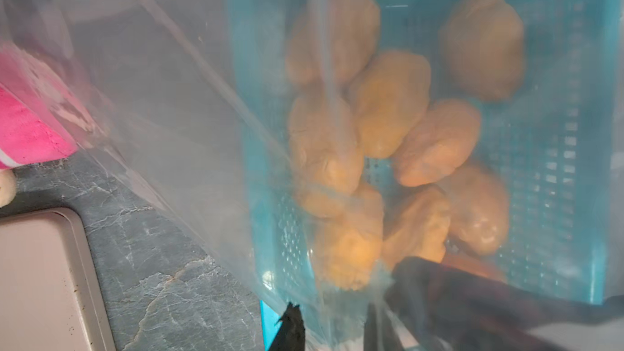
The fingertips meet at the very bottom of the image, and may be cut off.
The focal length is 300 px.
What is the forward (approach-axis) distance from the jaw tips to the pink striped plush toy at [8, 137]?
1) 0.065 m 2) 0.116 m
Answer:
2)
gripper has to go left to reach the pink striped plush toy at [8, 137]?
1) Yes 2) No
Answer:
1)
